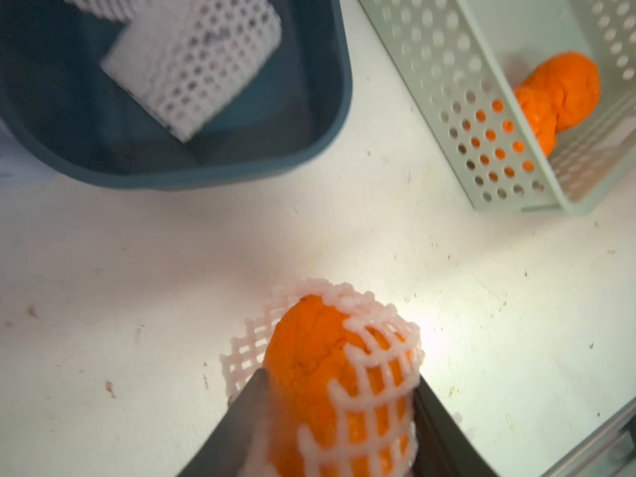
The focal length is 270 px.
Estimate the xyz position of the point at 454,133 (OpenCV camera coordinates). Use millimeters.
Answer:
(115, -83, 215)

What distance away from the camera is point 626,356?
0.275 m

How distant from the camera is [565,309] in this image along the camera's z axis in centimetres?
26.0

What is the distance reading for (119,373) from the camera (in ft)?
0.597

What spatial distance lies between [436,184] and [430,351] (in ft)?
0.454

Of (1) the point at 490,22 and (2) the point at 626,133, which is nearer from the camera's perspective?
(2) the point at 626,133

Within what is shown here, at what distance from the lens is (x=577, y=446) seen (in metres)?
0.256

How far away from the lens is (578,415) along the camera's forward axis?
25.8cm

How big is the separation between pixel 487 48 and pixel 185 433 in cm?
30.4

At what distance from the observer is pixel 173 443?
18.7 cm

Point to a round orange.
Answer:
(314, 351)

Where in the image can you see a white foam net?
(381,330)

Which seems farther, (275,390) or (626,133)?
(626,133)

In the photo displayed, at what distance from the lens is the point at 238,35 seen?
165mm

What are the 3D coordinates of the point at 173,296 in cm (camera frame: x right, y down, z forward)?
(-9.8, 3.7, 19.0)

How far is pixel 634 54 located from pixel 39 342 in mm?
561

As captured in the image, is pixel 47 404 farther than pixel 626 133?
No

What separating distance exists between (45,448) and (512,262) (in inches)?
14.74

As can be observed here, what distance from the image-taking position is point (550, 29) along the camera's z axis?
0.269 meters
